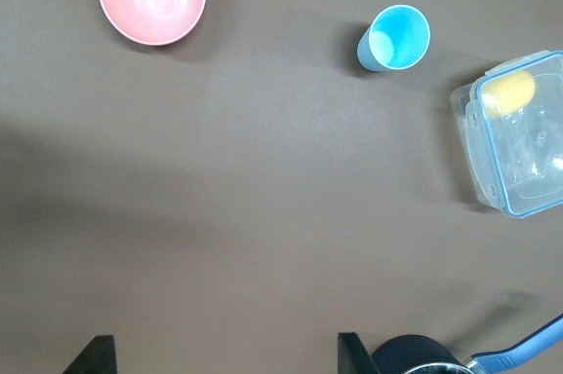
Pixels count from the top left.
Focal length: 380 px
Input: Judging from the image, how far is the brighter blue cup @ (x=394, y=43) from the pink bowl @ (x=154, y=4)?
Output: approximately 33.9 centimetres
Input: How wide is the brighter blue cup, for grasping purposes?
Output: approximately 8.2 centimetres
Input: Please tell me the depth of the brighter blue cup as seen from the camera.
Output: approximately 53.3 centimetres
